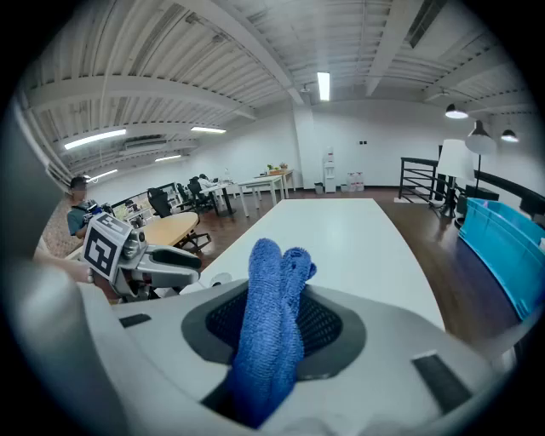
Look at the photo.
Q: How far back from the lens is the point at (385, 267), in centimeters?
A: 24 cm.
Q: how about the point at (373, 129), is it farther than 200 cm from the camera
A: Yes.
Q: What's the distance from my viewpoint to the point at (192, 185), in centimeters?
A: 334 cm.
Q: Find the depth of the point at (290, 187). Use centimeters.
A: 430 cm.
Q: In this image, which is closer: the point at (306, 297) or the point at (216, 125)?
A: The point at (306, 297).
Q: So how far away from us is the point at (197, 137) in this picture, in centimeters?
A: 472 cm.
